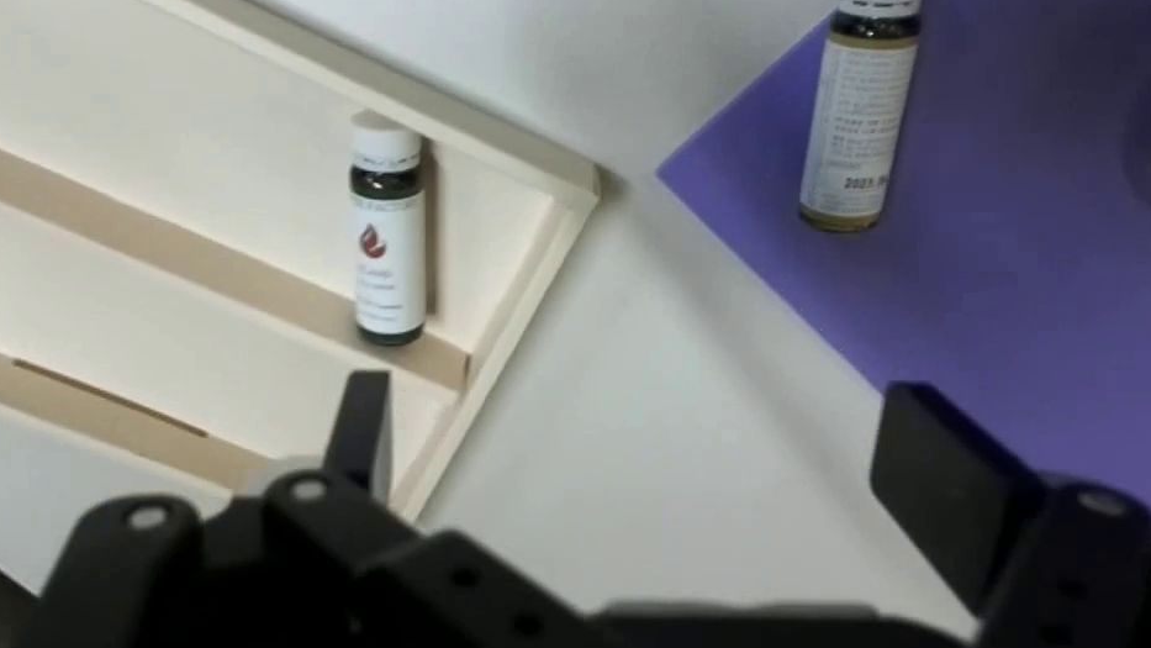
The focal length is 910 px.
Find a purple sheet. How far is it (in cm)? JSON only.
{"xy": [1008, 374], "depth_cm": 31.8}
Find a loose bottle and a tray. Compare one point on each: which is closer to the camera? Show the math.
Loose bottle: at (860, 111), depth ≈ 26.2 cm
Tray: at (146, 115), depth ≈ 29.7 cm
Depths: 26.2 < 29.7
Closer: loose bottle
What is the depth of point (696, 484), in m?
0.358
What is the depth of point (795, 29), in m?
0.266
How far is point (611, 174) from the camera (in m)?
0.294
